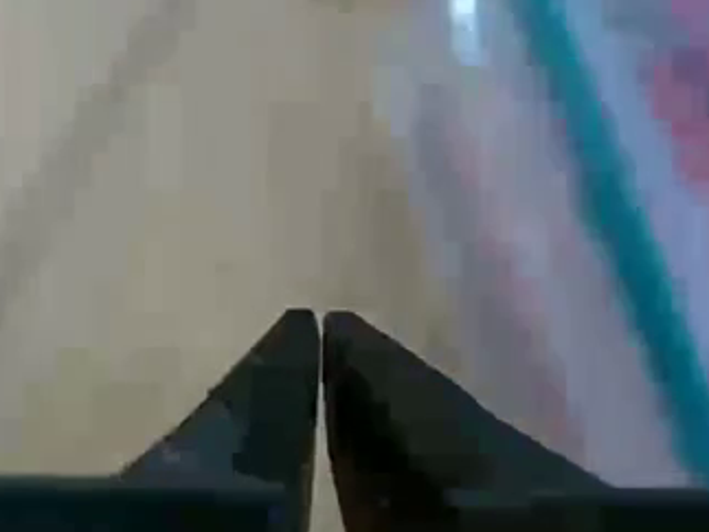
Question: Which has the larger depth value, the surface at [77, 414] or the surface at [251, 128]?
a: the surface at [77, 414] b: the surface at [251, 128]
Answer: b

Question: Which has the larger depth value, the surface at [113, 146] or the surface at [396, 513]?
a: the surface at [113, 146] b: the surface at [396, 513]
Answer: a

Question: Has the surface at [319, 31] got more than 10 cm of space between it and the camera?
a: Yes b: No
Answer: a

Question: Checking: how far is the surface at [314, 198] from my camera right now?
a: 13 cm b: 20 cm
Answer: b

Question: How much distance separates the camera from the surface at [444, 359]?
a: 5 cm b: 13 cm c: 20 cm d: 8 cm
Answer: c

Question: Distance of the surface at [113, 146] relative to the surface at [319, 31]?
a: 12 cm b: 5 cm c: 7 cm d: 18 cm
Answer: c

